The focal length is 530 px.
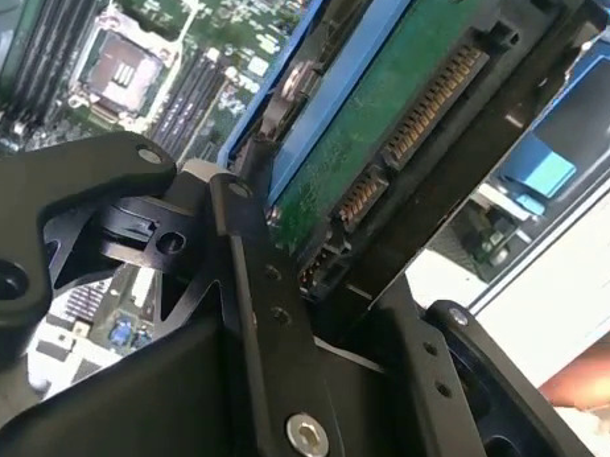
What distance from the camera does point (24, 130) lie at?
18.41 inches

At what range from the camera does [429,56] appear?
0.099 metres

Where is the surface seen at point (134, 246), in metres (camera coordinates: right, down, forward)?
(-0.038, 0.004, 0.114)

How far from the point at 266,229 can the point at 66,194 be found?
0.132 feet

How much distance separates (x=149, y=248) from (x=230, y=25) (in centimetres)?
36.1

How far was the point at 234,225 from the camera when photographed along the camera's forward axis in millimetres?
106

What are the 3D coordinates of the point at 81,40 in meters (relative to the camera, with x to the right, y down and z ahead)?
(-0.193, -0.162, 0.432)

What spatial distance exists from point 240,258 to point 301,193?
3.7 cm

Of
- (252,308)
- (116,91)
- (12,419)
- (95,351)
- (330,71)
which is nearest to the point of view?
(12,419)

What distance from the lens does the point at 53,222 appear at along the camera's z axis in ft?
0.301

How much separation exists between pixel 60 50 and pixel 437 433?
1.519 feet

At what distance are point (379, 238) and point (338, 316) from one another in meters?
0.021

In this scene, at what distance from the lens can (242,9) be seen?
424mm

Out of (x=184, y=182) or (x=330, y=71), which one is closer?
(x=184, y=182)

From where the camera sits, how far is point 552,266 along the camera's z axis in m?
0.604

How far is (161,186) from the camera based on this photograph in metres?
0.113

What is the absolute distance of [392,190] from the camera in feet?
0.333

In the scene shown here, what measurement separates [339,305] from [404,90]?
4.7cm

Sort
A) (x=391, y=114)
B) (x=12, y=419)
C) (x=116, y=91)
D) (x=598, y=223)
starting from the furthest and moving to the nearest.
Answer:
1. (x=598, y=223)
2. (x=116, y=91)
3. (x=391, y=114)
4. (x=12, y=419)

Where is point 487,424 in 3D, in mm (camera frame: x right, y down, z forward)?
(37, 39, 109)

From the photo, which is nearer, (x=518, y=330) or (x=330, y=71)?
(x=330, y=71)

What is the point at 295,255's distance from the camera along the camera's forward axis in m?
0.118

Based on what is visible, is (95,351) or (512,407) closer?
(512,407)
